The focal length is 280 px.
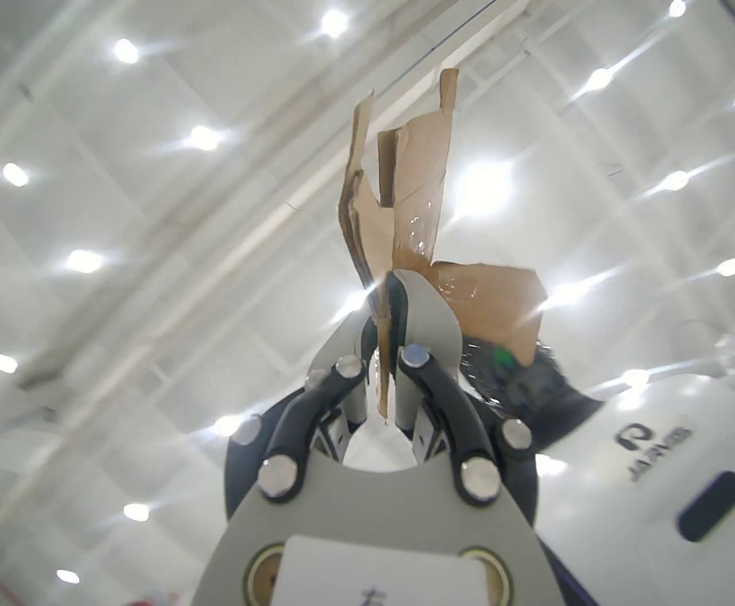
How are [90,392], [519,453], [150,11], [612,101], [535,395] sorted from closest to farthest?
1. [519,453]
2. [535,395]
3. [150,11]
4. [612,101]
5. [90,392]

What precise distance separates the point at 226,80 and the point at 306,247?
253.3 centimetres

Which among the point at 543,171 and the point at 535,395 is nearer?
the point at 535,395

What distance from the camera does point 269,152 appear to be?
13.627 feet

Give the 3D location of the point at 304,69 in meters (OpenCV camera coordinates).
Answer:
(-1.063, -3.194, 3.840)

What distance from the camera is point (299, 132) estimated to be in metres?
4.177

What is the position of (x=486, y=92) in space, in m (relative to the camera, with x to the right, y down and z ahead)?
(1.704, -3.055, 4.173)

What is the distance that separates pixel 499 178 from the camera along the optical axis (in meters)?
4.258

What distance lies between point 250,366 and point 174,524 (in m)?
2.686

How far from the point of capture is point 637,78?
3.446 metres

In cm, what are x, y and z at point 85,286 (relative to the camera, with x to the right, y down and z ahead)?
(-450.3, -3.3, 384.1)

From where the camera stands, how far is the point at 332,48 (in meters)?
3.805

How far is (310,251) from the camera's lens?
13.703 feet

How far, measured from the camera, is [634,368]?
4.047 m

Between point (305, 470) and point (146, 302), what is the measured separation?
5.518 meters

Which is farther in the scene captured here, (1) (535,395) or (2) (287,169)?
(2) (287,169)

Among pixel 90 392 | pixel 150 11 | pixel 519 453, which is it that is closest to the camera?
pixel 519 453

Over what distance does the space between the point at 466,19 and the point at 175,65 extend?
411.1cm

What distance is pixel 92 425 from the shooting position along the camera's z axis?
4.154 meters

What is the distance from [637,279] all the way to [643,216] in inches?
35.15

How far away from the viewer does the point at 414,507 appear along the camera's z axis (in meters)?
0.051

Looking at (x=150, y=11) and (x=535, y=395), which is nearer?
(x=535, y=395)

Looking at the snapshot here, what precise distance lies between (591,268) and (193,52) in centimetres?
623.0
